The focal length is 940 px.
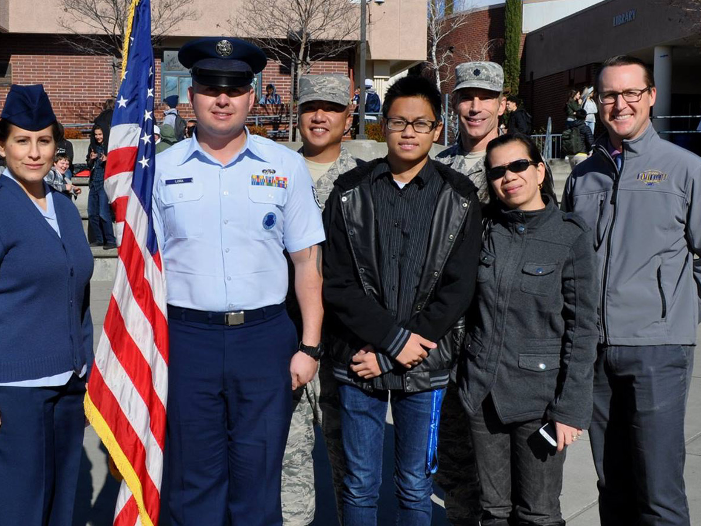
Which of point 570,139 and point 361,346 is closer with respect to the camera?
point 361,346

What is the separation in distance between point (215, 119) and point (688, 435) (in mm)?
4387

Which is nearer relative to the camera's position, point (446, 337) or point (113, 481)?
point (446, 337)

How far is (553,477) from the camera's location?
11.6 ft

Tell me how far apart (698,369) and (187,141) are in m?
6.04

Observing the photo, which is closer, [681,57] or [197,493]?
[197,493]

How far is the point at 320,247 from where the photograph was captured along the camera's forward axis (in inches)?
144

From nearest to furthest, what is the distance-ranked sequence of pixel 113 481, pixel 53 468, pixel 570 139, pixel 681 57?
1. pixel 53 468
2. pixel 113 481
3. pixel 570 139
4. pixel 681 57

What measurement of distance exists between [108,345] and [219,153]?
821mm

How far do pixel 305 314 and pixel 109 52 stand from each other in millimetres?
25135

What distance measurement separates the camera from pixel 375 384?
11.6 feet

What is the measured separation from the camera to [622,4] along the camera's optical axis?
1179 inches

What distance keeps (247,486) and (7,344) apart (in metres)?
1.05

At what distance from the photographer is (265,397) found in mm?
3464

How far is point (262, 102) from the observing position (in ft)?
90.4

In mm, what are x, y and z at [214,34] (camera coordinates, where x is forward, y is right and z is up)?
(28767, -4209, 7107)

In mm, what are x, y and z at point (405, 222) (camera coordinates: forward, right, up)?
(3555, 202, 152)

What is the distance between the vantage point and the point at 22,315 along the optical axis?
3128 mm

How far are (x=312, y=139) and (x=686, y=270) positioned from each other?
66.5 inches

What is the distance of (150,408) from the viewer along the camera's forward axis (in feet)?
11.2

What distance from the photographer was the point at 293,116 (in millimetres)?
27100

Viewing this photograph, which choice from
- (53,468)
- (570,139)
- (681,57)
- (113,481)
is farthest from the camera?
(681,57)

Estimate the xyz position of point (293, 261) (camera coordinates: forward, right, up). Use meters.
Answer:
(3.61, -0.22, 0.00)
